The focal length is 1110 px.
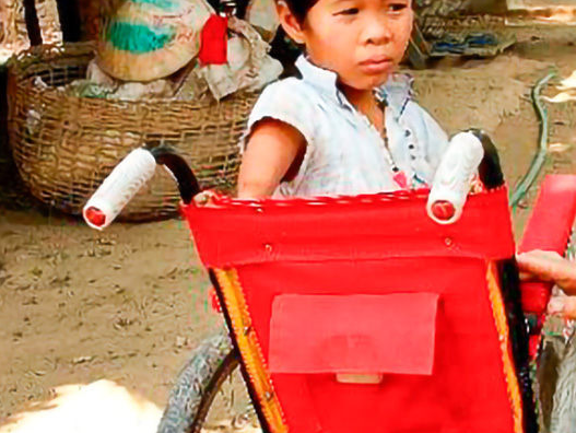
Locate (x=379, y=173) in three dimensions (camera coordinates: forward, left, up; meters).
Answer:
(2.16, -0.18, 0.08)

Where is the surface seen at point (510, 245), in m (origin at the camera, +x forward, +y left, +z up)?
(1.52, -0.31, -0.04)

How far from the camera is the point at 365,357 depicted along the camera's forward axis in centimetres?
162

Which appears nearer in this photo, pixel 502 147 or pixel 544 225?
pixel 544 225

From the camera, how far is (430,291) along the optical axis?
1.62 meters

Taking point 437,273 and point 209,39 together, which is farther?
point 209,39

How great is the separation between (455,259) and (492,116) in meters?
5.54

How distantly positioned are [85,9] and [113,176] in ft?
15.4

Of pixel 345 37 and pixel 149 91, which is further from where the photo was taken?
pixel 149 91

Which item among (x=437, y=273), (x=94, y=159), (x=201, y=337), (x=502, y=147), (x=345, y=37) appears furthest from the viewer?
(x=502, y=147)

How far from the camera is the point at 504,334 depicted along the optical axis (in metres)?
1.64

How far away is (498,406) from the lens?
1.75 m

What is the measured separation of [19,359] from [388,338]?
245 centimetres

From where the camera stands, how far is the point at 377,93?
2.27 m

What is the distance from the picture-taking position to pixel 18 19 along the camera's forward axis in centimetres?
1716

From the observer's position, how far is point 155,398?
335 centimetres

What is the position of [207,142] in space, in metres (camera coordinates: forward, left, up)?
(5.02, 0.36, 0.33)

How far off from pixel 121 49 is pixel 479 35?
18.4 feet

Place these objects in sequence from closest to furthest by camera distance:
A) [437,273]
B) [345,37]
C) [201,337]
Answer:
[437,273] → [345,37] → [201,337]

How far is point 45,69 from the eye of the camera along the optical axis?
565cm

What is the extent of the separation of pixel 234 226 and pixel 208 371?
0.40 meters

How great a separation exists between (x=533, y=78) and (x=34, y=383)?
19.5 ft

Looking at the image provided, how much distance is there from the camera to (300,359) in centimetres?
166
